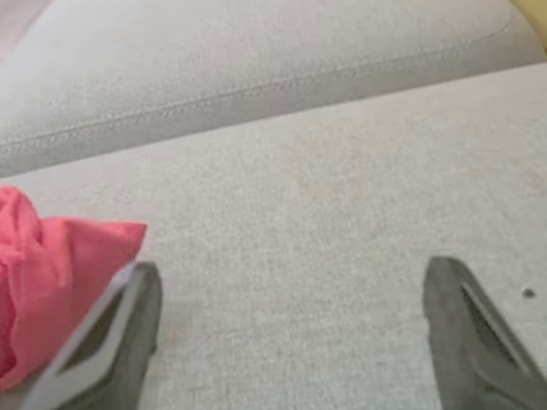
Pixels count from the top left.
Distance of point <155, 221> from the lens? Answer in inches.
roughly 11.8 inches
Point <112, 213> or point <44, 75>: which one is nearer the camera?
point <112, 213>
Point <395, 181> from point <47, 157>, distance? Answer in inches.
roughly 14.5 inches
